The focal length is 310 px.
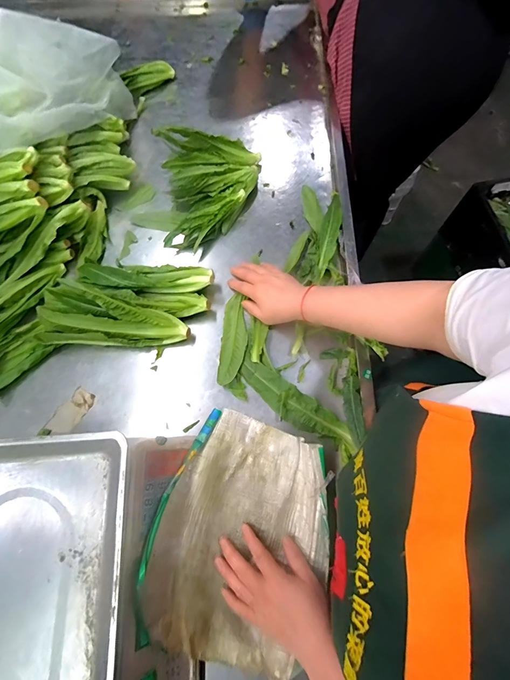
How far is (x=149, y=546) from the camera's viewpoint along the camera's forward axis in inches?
13.89

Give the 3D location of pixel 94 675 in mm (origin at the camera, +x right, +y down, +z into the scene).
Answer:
(-158, 330, 307)

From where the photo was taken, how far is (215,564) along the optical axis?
41.5 centimetres

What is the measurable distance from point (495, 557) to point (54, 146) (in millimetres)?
768

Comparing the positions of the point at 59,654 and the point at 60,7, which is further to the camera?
the point at 60,7

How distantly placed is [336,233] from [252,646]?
0.609m

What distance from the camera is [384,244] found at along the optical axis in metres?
1.538

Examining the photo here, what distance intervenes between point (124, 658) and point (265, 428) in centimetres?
29.0

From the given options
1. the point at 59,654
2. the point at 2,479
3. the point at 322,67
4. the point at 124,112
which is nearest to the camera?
the point at 59,654

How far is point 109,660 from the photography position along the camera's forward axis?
12.03 inches

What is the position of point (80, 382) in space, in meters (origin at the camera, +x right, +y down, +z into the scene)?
(-0.289, 0.070, 0.515)

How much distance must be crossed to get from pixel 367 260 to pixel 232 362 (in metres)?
1.242

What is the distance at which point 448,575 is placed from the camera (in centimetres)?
19.0

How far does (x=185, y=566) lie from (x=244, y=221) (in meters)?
0.573

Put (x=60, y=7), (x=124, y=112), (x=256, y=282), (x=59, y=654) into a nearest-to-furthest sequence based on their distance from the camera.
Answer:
(x=59, y=654) → (x=256, y=282) → (x=124, y=112) → (x=60, y=7)

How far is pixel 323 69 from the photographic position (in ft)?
2.425

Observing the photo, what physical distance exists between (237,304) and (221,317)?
37 mm

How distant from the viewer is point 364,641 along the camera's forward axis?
0.226 metres

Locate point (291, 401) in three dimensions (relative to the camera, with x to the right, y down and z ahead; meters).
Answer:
(0.055, 0.094, 0.476)

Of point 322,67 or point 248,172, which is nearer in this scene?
point 248,172

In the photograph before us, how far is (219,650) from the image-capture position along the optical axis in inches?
15.24

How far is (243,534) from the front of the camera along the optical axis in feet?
1.396

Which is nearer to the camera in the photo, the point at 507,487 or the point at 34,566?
the point at 507,487
